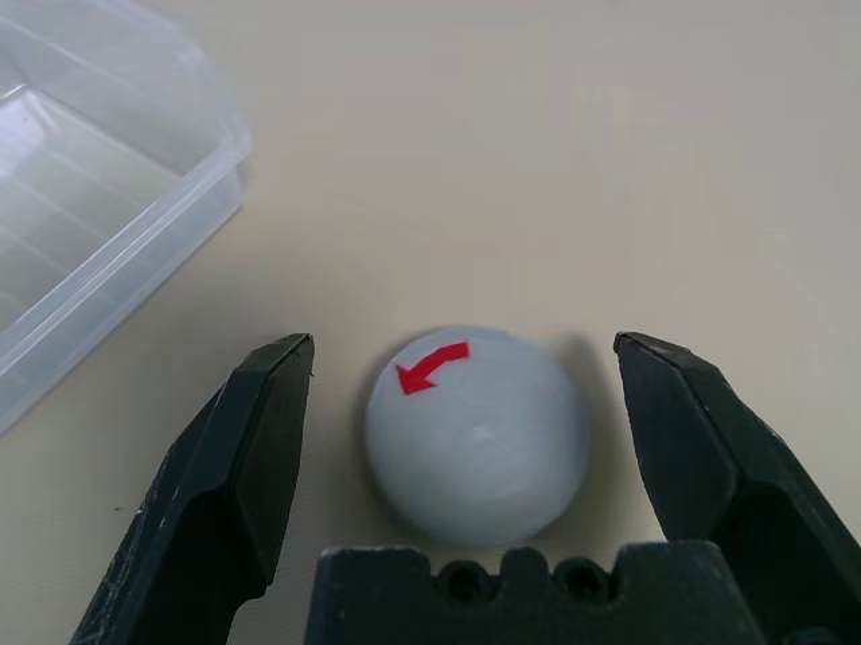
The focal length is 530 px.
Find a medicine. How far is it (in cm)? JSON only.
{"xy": [476, 436], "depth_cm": 11.8}
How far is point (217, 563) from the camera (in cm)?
7.9
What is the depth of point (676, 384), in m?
0.095
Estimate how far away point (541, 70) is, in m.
0.187
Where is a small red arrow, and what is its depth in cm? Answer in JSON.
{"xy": [413, 379], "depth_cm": 12.6}
